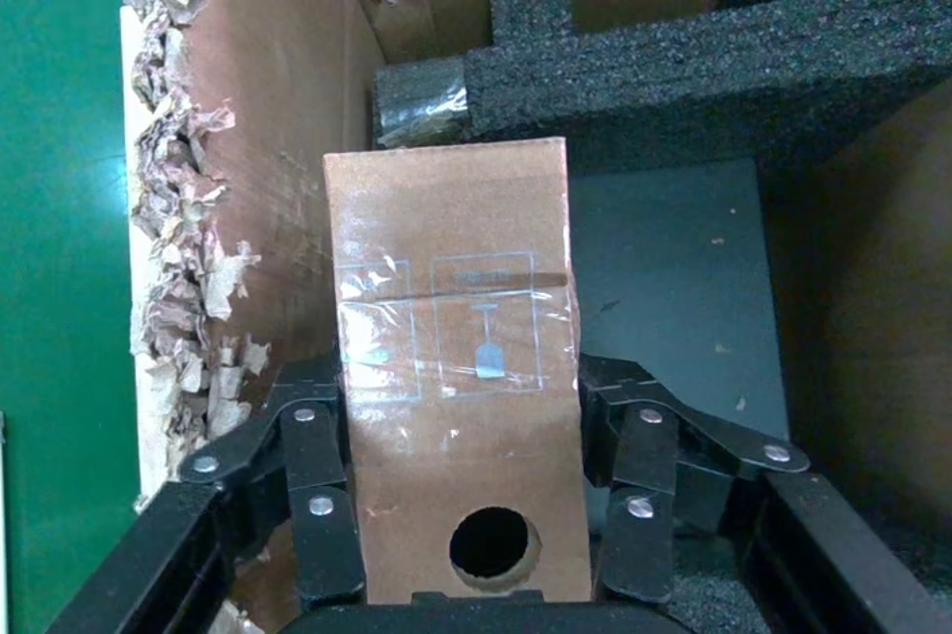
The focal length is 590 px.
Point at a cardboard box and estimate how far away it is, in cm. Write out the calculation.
Location: (457, 316)
Edge pixels: (345, 384), (576, 368)
Size in the image = sqrt((576 - 345)**2 + (384 - 368)**2) = 232 px
Real size ~ 5.4 cm
Depth = focal length * real size / size in the image = 590 * 5.4 / 232 = 13.7 cm
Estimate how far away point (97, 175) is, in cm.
46.0
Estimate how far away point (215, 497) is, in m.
0.101
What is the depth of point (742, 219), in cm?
35.2
